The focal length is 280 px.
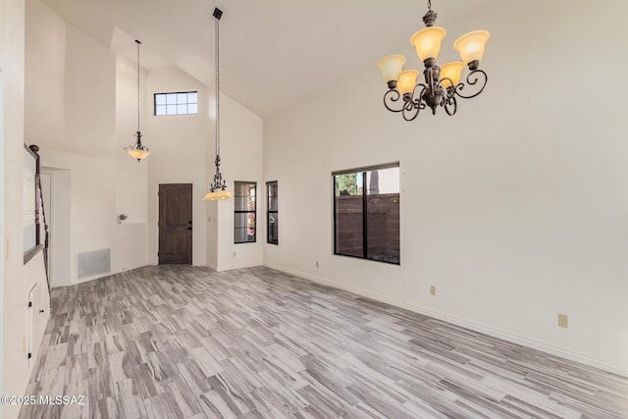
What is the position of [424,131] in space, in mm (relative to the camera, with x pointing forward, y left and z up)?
(3885, -1516, 1065)

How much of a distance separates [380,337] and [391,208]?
194cm

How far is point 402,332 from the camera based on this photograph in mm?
3396

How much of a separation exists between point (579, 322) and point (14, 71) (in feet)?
17.0

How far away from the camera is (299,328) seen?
3.55m

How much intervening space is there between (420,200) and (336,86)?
9.07ft

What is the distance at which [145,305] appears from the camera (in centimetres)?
445

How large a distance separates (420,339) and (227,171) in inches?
215

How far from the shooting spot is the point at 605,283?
260 centimetres

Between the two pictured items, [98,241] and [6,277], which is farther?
[98,241]

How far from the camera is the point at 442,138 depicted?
3.71m

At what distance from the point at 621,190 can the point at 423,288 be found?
2263 millimetres

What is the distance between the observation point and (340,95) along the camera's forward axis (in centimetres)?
518

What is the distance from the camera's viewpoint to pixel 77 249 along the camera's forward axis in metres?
5.70

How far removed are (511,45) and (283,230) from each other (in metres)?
5.16

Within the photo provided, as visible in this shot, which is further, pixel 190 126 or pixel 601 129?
pixel 190 126

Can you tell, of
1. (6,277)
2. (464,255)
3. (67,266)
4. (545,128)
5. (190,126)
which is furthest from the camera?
(190,126)

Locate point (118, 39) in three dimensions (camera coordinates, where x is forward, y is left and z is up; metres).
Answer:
(6.18, 4.28, 3.71)

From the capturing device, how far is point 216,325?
12.0 ft

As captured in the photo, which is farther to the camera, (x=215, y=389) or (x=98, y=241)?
(x=98, y=241)

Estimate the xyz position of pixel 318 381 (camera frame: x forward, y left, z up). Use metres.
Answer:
(2.46, -0.04, -1.49)

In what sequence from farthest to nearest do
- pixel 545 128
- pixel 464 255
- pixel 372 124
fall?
pixel 372 124 → pixel 464 255 → pixel 545 128

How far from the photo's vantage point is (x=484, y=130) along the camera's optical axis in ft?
10.9
